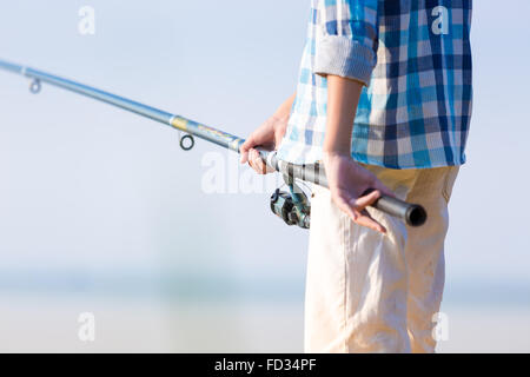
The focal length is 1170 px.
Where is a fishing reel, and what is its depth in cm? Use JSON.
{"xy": [291, 205], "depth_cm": 203.1}
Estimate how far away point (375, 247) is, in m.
1.570
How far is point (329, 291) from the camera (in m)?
1.580
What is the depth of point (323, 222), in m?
1.591
